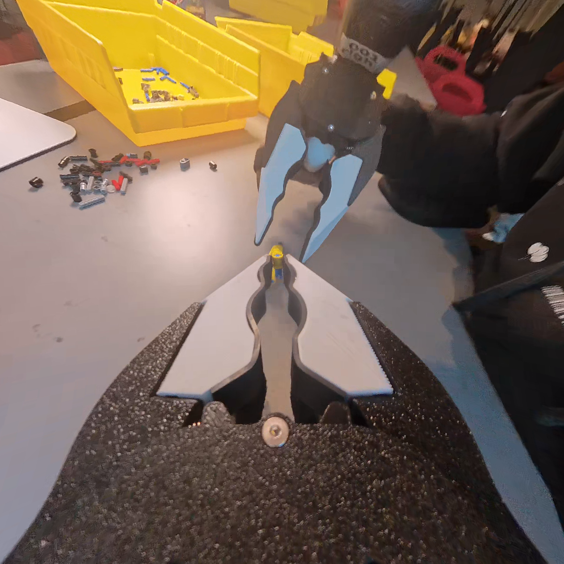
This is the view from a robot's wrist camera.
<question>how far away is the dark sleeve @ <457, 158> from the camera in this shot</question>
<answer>Approx. 31.3 centimetres</answer>
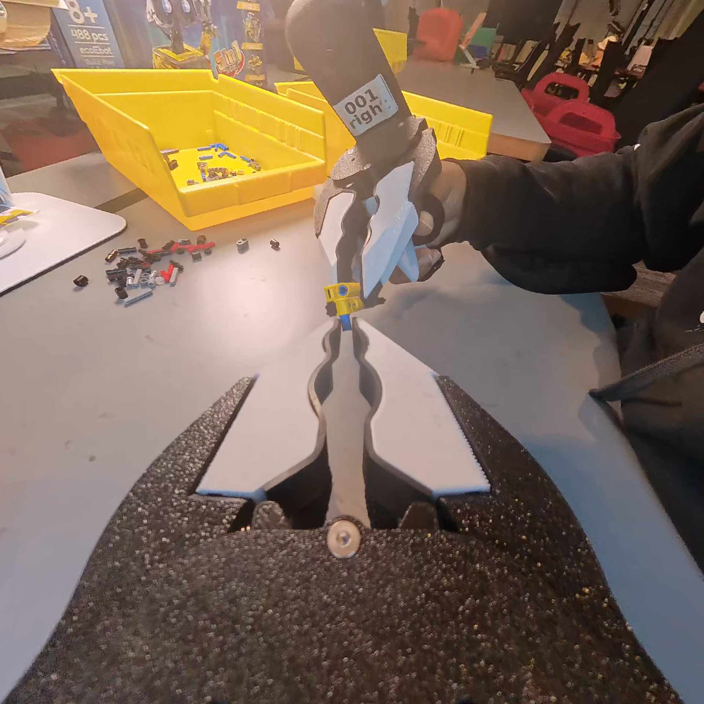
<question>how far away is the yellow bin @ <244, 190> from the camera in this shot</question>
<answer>Approx. 34.1 centimetres</answer>
